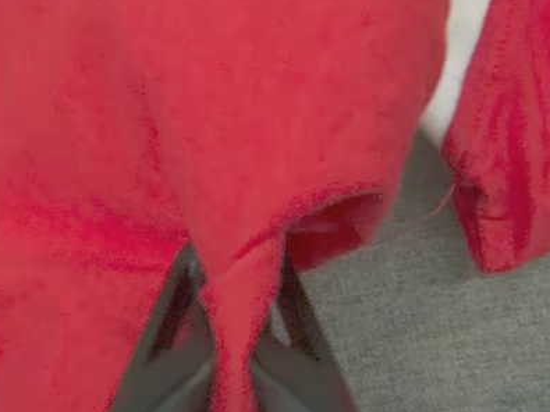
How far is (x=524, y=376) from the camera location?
0.161 metres

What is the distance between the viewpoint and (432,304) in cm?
16.8

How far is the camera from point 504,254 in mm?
151

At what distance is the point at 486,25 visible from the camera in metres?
0.149

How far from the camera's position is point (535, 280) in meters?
0.166

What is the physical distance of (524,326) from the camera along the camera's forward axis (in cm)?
16.4
